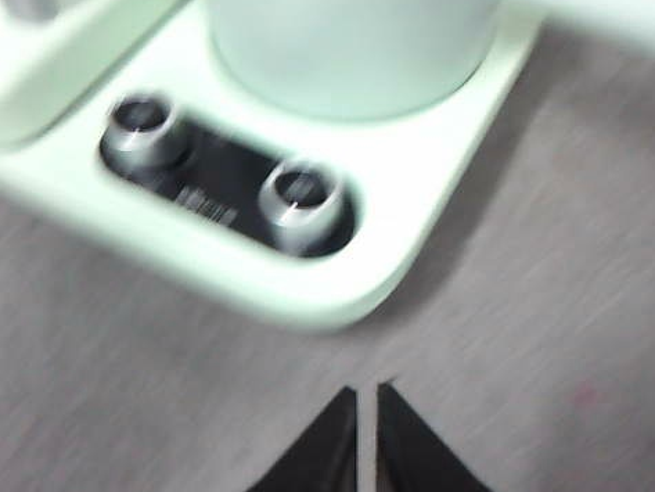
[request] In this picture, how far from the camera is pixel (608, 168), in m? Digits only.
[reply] 0.365
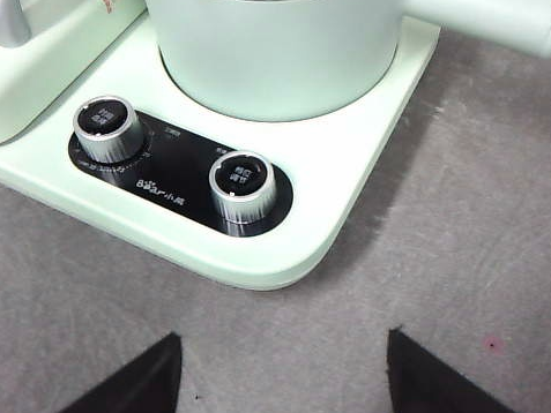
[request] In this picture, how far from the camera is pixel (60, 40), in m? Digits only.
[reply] 0.307
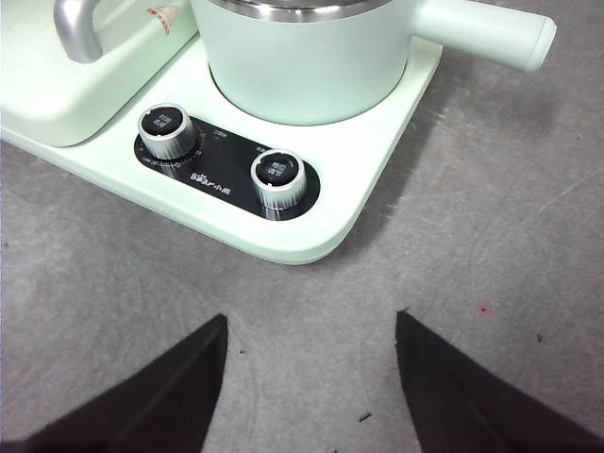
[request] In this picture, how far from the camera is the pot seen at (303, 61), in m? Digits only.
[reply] 0.256
